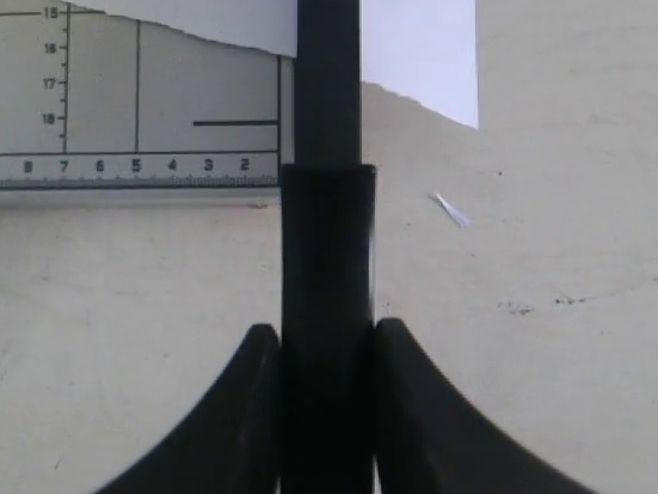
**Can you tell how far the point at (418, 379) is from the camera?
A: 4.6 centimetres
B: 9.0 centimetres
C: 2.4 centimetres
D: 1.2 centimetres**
B

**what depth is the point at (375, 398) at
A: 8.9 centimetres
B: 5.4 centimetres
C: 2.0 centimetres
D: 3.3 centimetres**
A

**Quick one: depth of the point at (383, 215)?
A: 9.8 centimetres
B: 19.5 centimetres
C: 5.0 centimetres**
B

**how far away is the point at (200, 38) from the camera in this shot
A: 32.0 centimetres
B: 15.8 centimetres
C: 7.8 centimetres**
B

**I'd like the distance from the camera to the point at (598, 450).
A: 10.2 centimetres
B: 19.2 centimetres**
B

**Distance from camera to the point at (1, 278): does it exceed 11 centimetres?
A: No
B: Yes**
B

